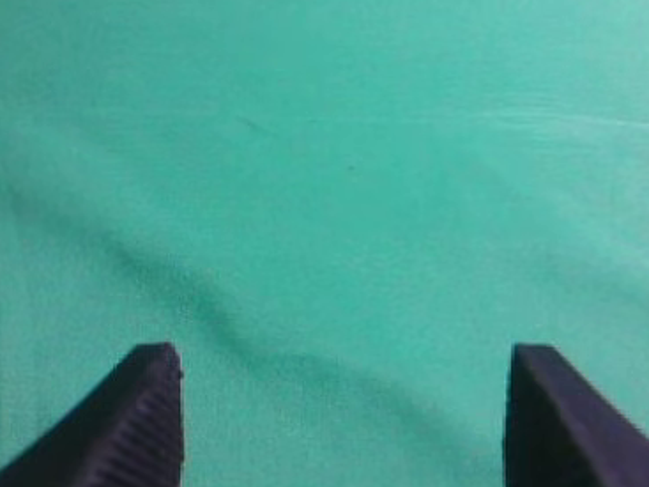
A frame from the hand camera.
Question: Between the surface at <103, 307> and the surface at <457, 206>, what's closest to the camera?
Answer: The surface at <103, 307>

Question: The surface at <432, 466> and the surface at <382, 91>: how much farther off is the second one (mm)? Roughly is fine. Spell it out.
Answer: One hundred twenty-four millimetres

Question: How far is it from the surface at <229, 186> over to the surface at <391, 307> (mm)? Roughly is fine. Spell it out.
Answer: Seventy-seven millimetres

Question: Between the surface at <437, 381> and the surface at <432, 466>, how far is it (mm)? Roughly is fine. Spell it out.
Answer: Twenty-seven millimetres

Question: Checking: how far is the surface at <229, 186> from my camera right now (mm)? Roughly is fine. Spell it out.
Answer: Three hundred nine millimetres

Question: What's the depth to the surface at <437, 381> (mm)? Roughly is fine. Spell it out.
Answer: Two hundred fifty-two millimetres

